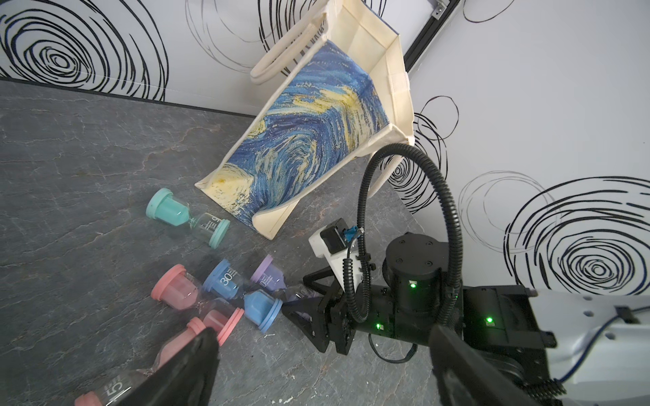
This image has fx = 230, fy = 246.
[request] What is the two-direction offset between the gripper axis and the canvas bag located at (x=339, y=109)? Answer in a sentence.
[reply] It's 2.1 cm right and 6.0 cm up.
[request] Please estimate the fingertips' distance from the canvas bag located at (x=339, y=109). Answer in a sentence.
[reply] Distance is 25.4 cm.
